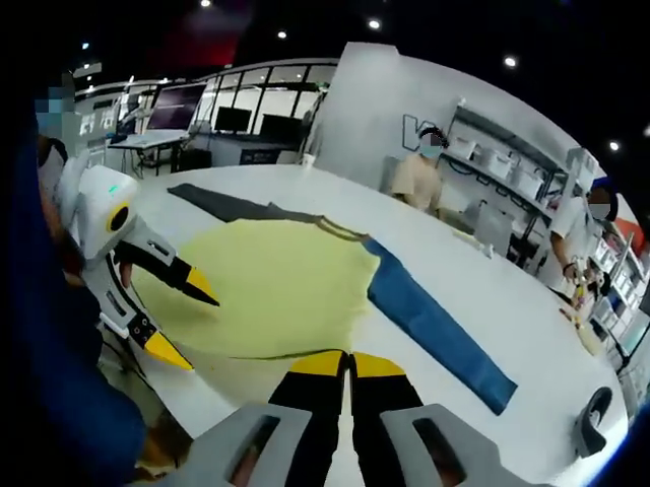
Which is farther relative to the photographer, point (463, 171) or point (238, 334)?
point (463, 171)

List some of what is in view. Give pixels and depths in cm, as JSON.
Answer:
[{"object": "dark grey strip", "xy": [229, 206], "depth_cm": 46.5}, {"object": "banded neckline", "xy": [340, 230], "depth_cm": 51.7}, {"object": "long blue strip", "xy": [432, 325], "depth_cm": 31.6}, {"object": "white table", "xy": [488, 304], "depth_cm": 44.0}, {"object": "yellow-green garment", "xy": [269, 289], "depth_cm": 28.1}]

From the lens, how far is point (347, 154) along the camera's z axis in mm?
2775

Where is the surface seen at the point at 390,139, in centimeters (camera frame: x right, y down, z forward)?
(70.5, -155.9, 252.1)

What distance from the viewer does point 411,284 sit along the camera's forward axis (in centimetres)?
40.1

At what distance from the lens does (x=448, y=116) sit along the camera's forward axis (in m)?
2.079

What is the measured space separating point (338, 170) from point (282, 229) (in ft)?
8.919

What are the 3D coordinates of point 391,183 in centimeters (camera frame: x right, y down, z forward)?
(41.8, -56.8, 157.3)

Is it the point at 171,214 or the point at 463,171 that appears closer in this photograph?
the point at 171,214

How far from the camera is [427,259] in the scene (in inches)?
21.68

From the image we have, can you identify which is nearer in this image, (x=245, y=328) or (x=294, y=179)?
(x=245, y=328)

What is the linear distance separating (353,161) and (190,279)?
294.3 centimetres

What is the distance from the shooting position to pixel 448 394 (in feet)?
0.690

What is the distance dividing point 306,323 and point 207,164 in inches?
108.56

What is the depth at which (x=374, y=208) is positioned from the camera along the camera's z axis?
0.818 metres

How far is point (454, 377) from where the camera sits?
23.4cm

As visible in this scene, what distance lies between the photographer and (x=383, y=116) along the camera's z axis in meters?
2.415

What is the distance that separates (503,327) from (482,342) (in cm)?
12.9
